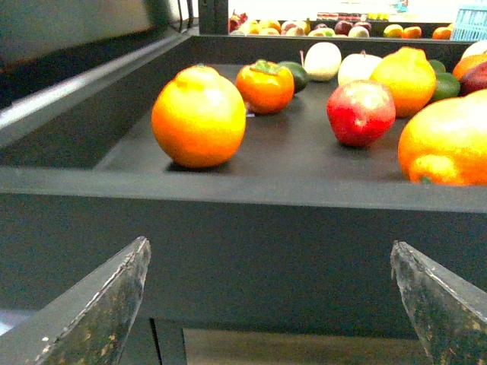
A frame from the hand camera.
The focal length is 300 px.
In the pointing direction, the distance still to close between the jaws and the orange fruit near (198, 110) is 0.171 m.
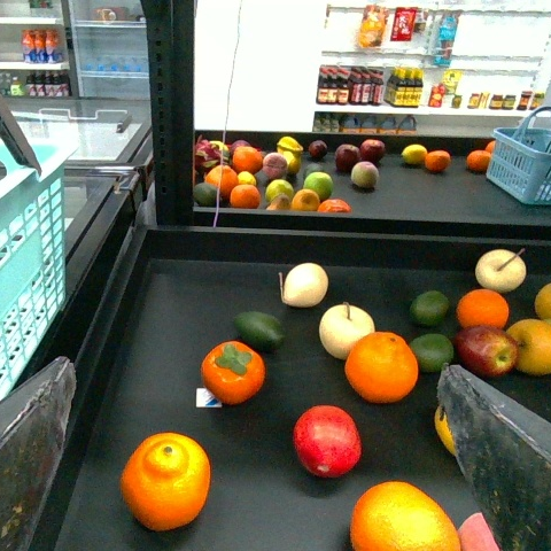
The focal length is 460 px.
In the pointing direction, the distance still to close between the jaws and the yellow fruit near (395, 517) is 0.184 m.
